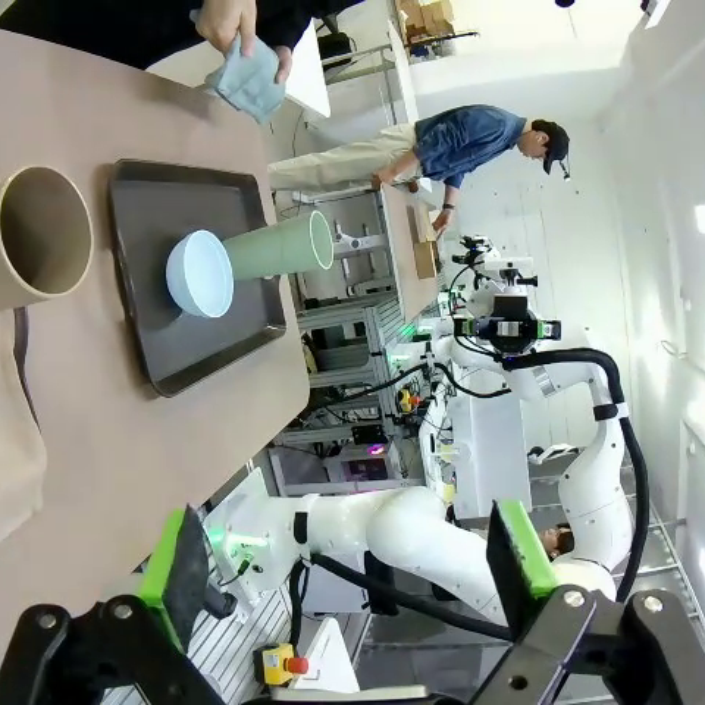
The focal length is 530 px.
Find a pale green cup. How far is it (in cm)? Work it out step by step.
Location: (294, 246)
Opposite edges: (273, 225), (288, 273)
Size in the image = √((288 − 273)² + (273 − 225)²) = 50 px
Real size ≈ 7.3 cm
Depth = focal length × real size / size in the image = 530 × 7.3 / 50 = 77.4 cm
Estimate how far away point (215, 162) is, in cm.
79.6
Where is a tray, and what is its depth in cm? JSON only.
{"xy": [159, 201], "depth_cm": 64.1}
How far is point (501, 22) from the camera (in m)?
4.06
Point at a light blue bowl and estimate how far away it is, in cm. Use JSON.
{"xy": [199, 272], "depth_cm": 62.7}
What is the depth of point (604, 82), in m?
4.14
